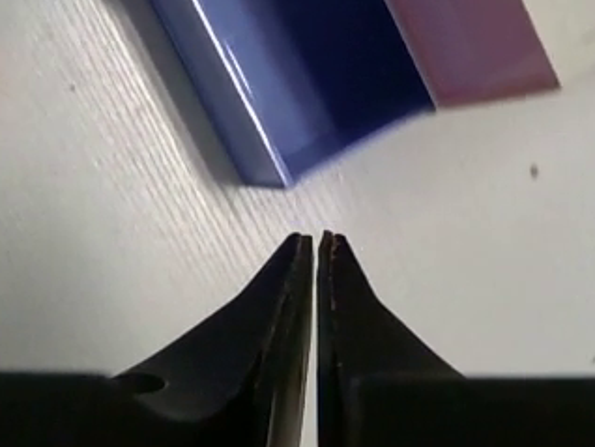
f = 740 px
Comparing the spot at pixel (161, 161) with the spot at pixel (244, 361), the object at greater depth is the spot at pixel (161, 161).
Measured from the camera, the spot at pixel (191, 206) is 0.34 metres away.
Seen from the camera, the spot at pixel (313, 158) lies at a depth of 0.31 metres.
